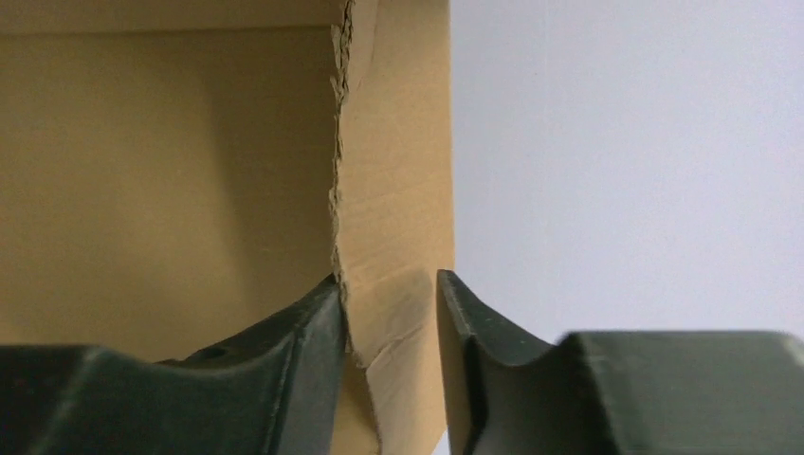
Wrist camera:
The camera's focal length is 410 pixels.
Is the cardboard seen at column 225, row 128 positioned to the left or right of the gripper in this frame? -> I'd say left.
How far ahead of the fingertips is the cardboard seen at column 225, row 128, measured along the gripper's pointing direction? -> Estimated 0.064 meters.
